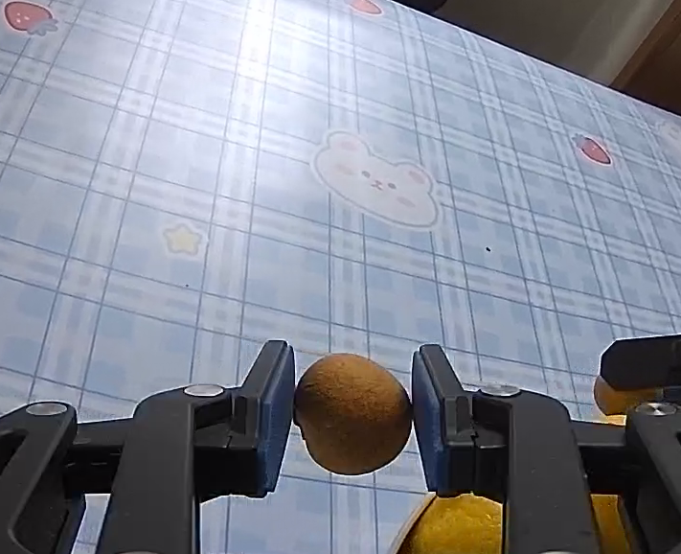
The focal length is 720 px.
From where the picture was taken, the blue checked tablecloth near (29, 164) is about 0.28 metres away.
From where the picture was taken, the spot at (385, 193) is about 0.37 metres away.
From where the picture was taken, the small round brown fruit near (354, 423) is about 0.13 metres away.
